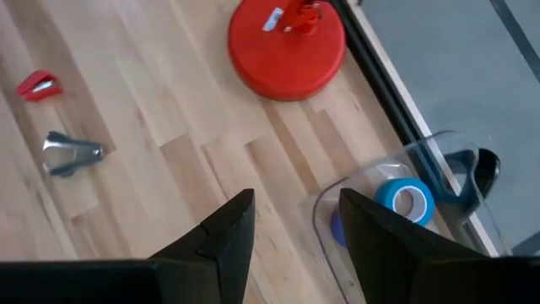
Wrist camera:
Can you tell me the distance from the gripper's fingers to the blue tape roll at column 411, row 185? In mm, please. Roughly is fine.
258 mm
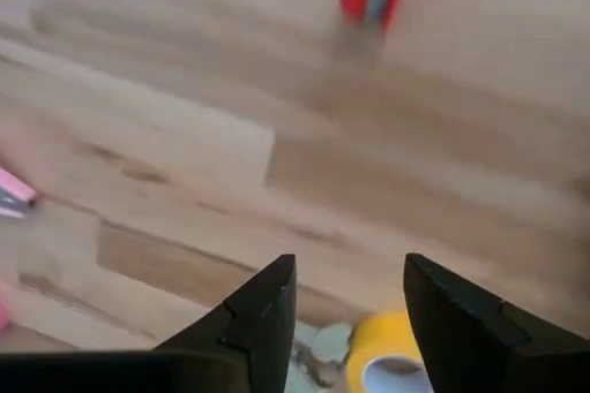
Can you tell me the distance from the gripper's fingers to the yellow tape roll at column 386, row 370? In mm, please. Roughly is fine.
163 mm
